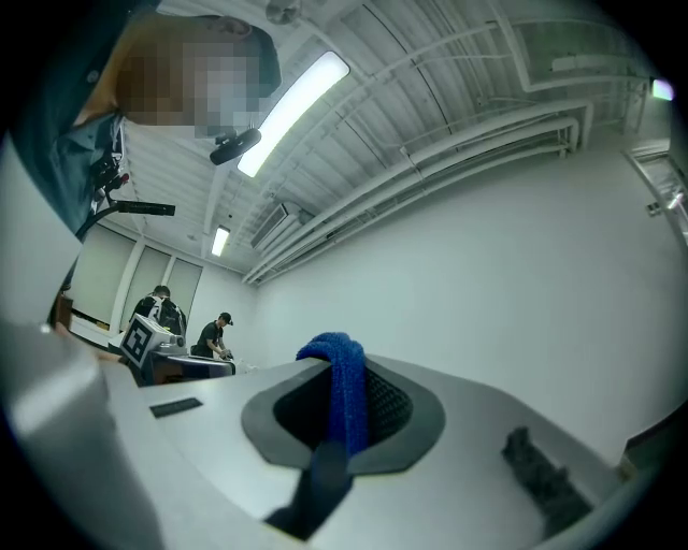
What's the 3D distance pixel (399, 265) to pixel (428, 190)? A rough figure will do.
0.7 metres
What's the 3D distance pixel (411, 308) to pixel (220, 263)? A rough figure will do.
4.5 metres
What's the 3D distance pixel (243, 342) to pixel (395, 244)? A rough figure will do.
4.1 metres
